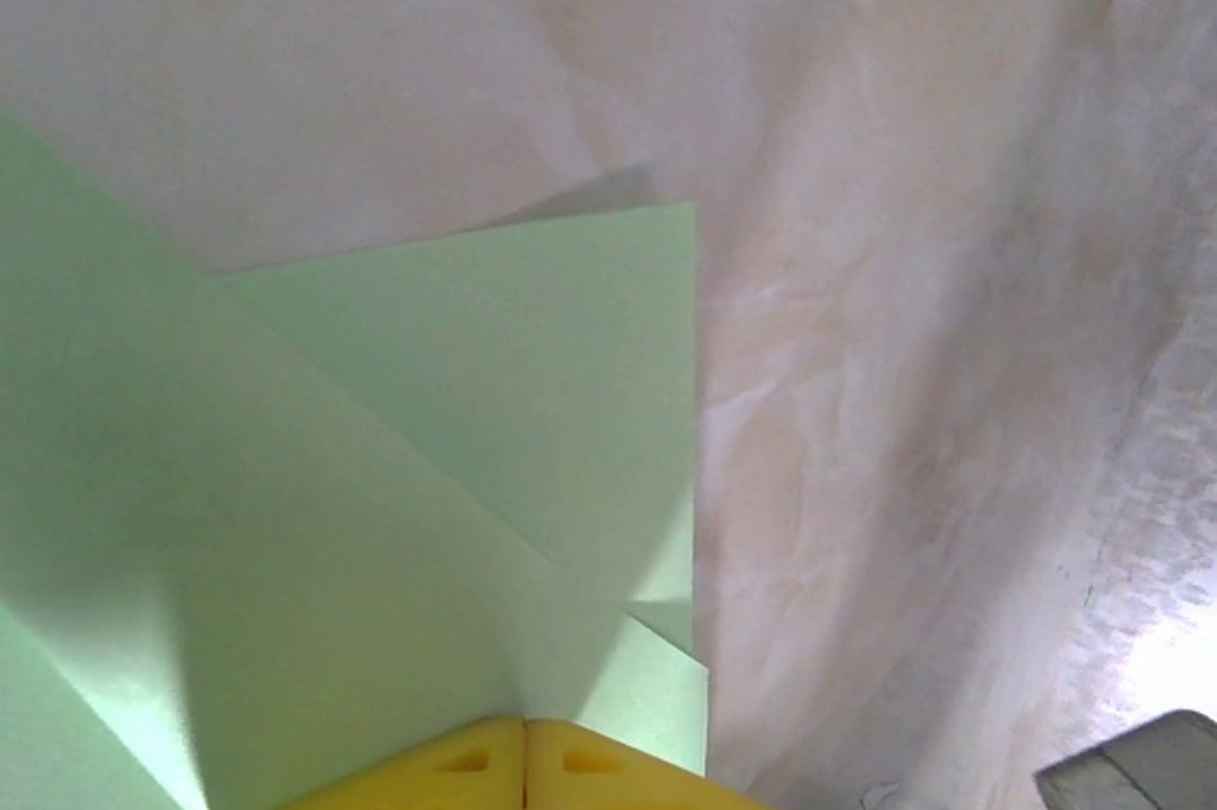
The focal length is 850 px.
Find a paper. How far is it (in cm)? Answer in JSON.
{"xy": [277, 598], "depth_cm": 7.2}
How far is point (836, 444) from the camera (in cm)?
12.6
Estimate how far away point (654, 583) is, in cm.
10.3
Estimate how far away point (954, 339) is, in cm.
14.4
